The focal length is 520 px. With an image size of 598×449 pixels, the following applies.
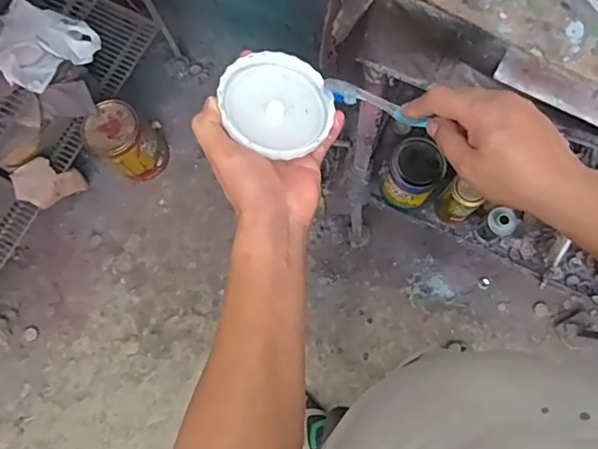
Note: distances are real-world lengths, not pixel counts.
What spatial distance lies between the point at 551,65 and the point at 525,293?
1.080 m

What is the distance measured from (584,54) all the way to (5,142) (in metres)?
1.300

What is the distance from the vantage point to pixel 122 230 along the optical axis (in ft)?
5.081

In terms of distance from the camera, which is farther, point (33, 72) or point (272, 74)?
point (33, 72)

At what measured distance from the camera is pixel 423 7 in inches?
19.80

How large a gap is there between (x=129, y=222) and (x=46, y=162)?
26.5 cm

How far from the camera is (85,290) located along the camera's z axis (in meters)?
1.527

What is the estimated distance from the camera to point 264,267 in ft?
1.340

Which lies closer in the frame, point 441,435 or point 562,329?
point 441,435

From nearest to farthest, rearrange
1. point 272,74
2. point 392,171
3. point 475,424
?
point 475,424 < point 272,74 < point 392,171

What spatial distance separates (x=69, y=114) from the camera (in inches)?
54.23

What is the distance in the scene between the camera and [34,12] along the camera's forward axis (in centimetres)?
121.6

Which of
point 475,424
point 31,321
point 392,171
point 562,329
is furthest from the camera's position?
point 31,321

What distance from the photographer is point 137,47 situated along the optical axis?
5.257 ft

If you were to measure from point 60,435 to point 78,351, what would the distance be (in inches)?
8.85

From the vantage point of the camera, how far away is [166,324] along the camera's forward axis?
4.857ft

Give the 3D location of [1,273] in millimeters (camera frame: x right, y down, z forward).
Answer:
(-827, 138, 1506)

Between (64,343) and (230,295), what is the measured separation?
127.7 cm

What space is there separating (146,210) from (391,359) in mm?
830

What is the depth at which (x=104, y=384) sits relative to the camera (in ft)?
4.802

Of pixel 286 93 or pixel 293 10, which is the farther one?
pixel 293 10

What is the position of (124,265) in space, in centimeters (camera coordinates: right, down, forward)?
(-50.0, 11.9, 153.2)

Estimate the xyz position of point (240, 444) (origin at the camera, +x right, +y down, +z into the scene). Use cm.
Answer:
(-3.9, 15.1, 35.3)
